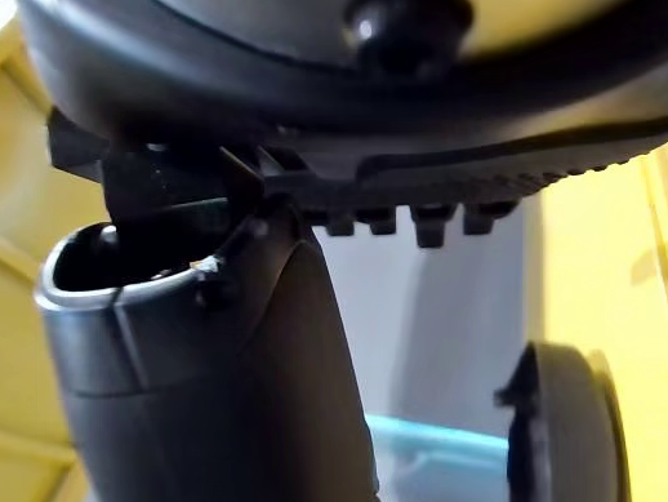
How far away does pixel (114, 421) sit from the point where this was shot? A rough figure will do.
~55 mm.
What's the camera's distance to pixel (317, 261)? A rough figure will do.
~78 mm.
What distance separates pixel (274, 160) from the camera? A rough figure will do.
~70 mm.
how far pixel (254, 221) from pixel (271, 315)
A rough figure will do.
~15 mm.
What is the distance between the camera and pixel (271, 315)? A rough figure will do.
~61 mm.
